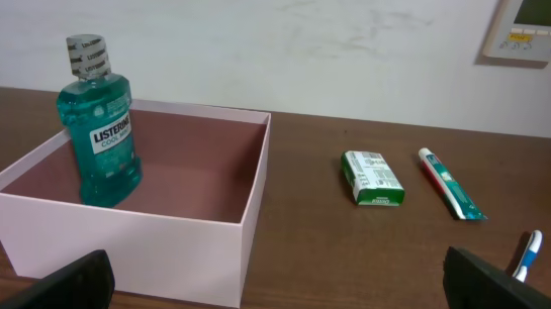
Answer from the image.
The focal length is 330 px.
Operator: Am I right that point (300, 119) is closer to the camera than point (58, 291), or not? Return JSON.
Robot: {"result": false}
